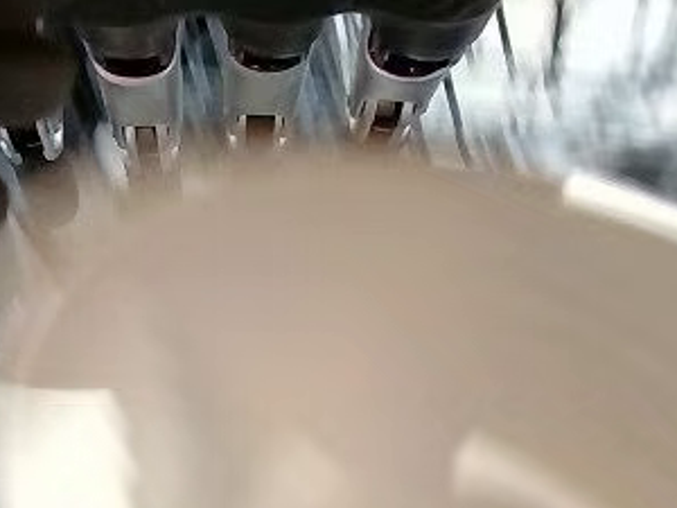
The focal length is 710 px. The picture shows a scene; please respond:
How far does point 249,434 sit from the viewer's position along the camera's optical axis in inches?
5.07

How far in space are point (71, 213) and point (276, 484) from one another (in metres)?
0.06

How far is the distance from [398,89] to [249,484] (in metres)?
0.07

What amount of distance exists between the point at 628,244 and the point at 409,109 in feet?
0.14

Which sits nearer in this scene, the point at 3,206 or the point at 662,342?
the point at 3,206

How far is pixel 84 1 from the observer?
85mm

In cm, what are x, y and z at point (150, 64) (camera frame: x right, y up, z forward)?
(-3.2, 3.2, 12.5)

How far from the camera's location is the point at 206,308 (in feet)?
0.43

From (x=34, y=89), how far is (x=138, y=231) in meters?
0.07

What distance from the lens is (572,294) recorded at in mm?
133

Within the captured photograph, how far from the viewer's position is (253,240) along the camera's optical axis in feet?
0.44

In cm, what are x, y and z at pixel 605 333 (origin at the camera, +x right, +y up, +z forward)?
(4.2, -1.4, 13.0)

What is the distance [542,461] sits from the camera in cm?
12.8

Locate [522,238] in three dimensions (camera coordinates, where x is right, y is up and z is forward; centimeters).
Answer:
(3.0, 0.2, 13.6)

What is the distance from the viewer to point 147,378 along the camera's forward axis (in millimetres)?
127

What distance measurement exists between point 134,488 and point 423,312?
0.06m

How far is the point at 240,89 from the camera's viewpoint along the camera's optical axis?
144 mm

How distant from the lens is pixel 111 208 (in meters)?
0.13

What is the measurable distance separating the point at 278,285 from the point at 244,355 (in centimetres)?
1.4

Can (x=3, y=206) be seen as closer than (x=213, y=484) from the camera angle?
Yes
